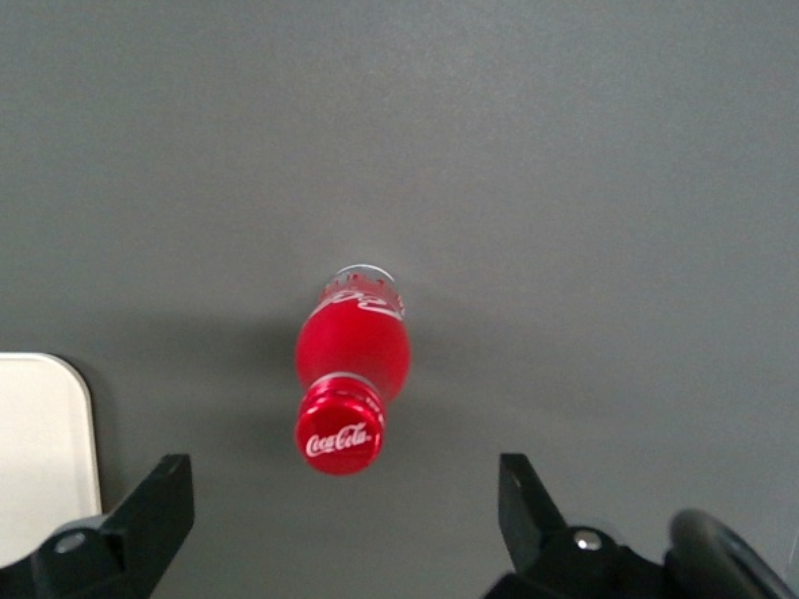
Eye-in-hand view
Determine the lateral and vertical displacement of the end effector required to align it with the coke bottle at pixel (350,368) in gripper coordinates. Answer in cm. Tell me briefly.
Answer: Move 0.2 centimetres to the right and 2.1 centimetres up.
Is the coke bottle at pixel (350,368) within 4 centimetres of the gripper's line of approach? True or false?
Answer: True.
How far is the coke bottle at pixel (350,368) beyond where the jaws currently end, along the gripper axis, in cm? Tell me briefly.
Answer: I'd say 2.7 centimetres.
